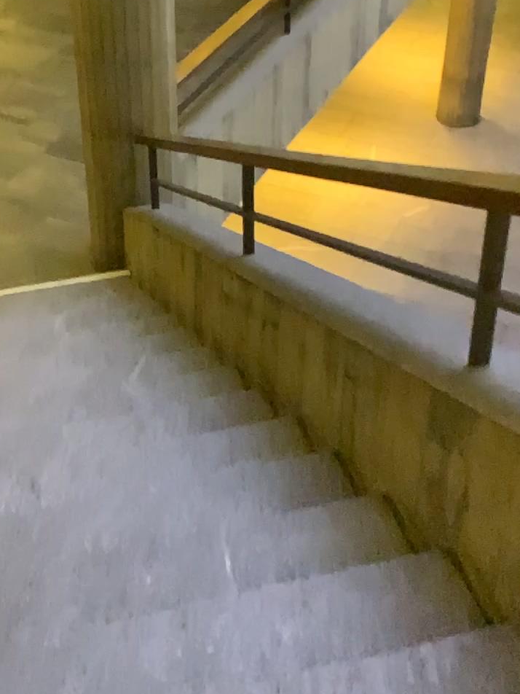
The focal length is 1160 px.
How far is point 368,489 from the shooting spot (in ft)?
9.79

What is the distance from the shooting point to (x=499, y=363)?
2408 millimetres

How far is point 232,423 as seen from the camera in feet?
12.1

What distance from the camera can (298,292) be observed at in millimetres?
3399

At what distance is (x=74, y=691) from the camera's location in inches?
86.9

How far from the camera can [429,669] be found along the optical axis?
2154 millimetres

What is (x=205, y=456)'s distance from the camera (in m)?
3.40

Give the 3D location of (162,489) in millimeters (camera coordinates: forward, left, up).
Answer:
(3181, 269, -387)

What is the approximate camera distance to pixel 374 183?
258cm

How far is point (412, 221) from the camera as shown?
276cm
